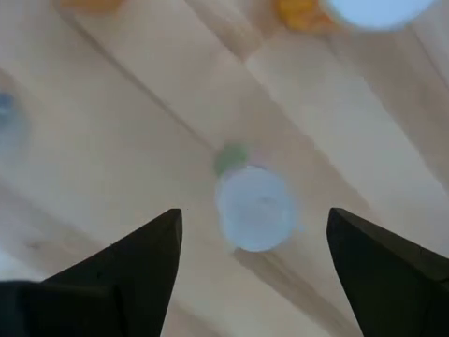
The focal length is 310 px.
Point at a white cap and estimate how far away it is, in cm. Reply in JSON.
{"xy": [253, 206], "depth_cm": 12.1}
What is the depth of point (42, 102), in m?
0.15
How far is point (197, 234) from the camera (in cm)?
19.5
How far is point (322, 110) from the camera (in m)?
0.18
